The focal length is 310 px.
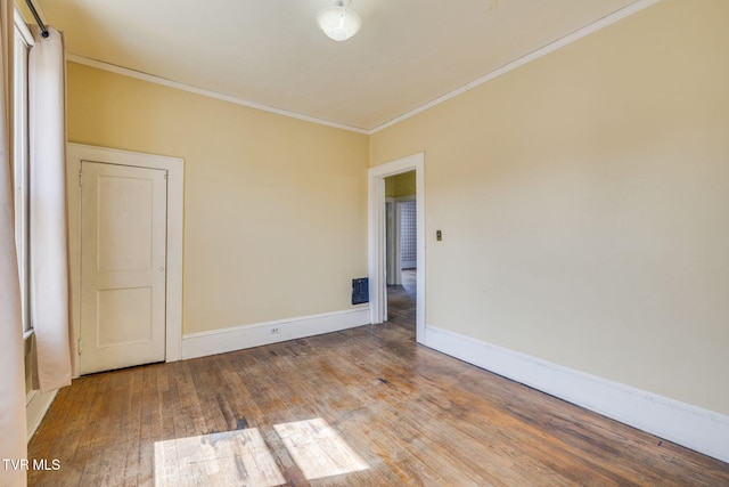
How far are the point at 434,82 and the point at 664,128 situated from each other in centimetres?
188

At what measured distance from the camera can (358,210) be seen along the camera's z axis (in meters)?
4.39

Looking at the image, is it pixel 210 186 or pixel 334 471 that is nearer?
pixel 334 471

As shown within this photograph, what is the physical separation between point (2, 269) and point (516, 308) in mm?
3221

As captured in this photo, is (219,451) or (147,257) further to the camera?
(147,257)

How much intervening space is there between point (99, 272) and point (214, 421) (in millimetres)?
1796

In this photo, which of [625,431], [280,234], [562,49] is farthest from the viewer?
[280,234]

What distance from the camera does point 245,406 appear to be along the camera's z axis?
2320 millimetres

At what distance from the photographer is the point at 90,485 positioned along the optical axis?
156 cm

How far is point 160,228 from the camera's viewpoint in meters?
3.02

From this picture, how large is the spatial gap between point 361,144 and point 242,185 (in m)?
1.84

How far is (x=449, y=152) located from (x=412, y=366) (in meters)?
2.27

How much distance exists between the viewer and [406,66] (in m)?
2.79

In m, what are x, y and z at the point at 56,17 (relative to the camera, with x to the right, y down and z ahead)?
(-2.19, -1.61, 2.18)

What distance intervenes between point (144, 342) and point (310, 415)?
1.93 m

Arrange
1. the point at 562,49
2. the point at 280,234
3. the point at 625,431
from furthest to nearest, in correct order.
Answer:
the point at 280,234, the point at 562,49, the point at 625,431

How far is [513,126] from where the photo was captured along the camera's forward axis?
2.74m

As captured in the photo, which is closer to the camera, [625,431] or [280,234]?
[625,431]

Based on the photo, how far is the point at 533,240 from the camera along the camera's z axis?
261cm

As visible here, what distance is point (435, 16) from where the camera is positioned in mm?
2156

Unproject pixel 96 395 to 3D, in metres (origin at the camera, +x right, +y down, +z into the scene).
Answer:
(-2.13, 1.20, 2.43)

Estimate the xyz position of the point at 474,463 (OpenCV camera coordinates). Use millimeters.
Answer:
(626, 1252, 1741)

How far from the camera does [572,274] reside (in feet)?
7.80
